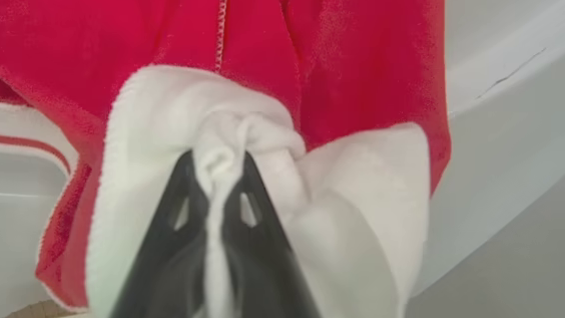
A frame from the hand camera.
Operator: Roughly how far is the spot at pixel x=84, y=57 from the spot at pixel x=93, y=28 in the actual scene?
Robot: About 11 millimeters.
Operator: camera to the spot at pixel x=436, y=309 distance pls
Robot: About 580 millimeters.
Operator: What's the camera's distance to the spot at pixel x=93, y=28?
Robot: About 168 millimeters.
Operator: quick check: the spot at pixel x=29, y=178 or the spot at pixel x=264, y=37 closer to cam?
Robot: The spot at pixel x=264, y=37.
